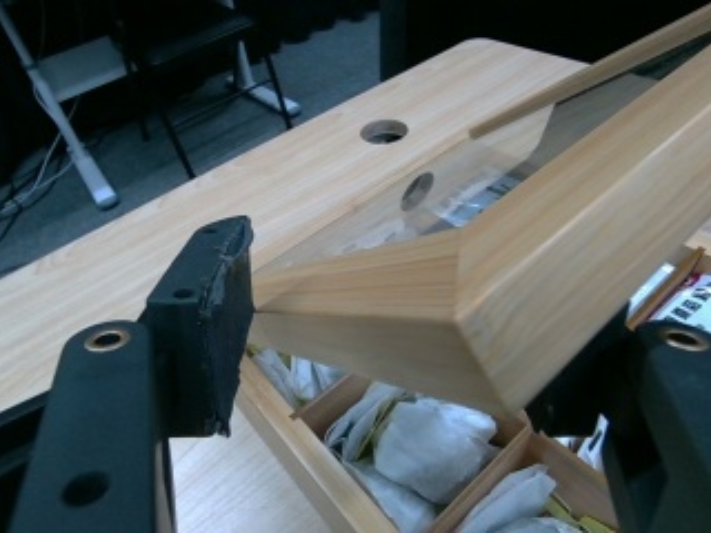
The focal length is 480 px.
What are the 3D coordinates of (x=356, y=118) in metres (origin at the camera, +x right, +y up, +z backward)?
(0.001, 0.163, -0.530)

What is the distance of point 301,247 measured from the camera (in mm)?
268

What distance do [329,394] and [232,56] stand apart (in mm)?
2293

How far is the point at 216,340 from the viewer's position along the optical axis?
0.081m

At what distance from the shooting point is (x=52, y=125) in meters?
1.815

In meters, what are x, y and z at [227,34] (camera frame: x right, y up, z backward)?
(-0.411, 0.746, -1.516)

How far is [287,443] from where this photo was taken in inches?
7.76

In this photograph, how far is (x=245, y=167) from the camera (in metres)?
0.483

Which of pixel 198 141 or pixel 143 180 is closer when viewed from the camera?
pixel 143 180

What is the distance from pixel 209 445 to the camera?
0.277 meters

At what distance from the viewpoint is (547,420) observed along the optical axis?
8.5cm

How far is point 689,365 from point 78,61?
197.9 cm

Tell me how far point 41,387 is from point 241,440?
6.02 inches

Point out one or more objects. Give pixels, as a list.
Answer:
- glazed lid [572, 209]

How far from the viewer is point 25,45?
1487mm

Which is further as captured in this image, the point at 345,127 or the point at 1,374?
the point at 345,127

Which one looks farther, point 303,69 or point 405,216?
point 303,69

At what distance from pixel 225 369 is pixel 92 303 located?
335 millimetres
